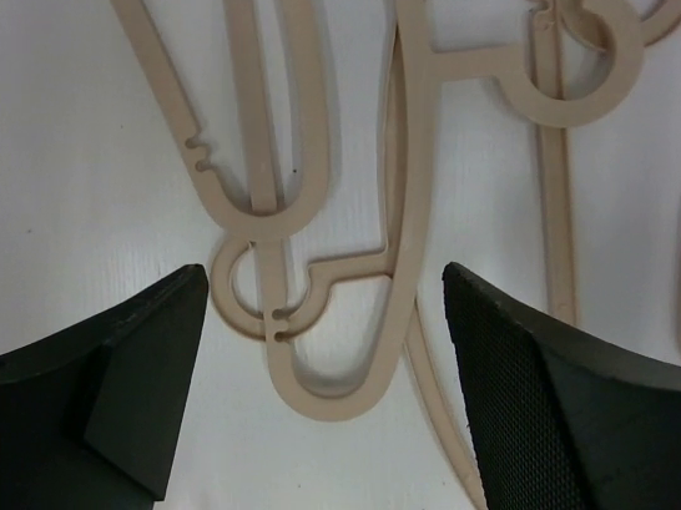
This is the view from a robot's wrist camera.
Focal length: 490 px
fingertip distance (the beige hook located at x=278, y=225) = 15.3 cm
